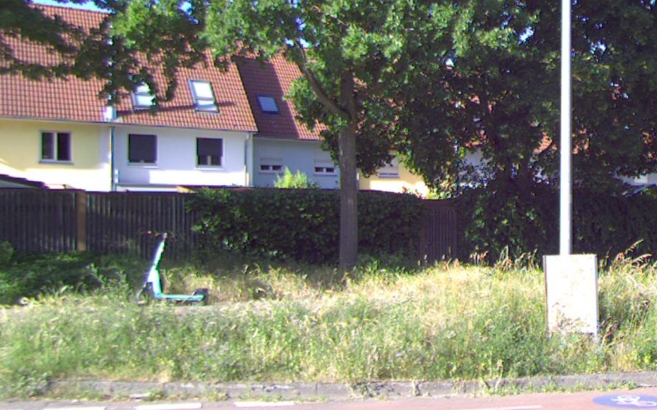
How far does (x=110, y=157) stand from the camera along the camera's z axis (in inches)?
1394

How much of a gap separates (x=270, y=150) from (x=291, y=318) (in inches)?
1237

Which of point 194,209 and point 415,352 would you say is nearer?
point 415,352

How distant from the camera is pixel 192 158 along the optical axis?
36.8m

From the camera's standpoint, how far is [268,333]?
8957mm

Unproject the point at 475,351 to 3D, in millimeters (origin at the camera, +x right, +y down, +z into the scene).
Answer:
(1527, 1472, 8068)

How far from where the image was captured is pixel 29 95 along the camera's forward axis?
113ft

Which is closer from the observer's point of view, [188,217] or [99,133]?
[188,217]

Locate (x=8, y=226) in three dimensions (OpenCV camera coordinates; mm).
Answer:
(-6388, 444, 18018)

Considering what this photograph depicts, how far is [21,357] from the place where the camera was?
8.76 metres

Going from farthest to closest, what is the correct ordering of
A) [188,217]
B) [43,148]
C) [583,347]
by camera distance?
1. [43,148]
2. [188,217]
3. [583,347]

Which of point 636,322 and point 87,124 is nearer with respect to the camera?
point 636,322

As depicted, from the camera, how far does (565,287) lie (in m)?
8.82

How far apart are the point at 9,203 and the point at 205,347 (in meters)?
11.0

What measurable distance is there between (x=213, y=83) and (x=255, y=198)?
2062cm

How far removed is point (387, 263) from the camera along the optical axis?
1676cm

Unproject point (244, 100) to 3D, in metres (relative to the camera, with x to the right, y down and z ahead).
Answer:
(-3.68, -4.62, 38.16)

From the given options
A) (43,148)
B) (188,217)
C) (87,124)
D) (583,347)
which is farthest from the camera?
(43,148)

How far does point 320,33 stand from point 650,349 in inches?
331

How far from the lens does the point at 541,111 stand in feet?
53.7

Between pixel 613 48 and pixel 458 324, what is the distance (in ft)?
37.7

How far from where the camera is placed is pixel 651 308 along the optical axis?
8591 millimetres

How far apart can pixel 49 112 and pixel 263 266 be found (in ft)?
66.8
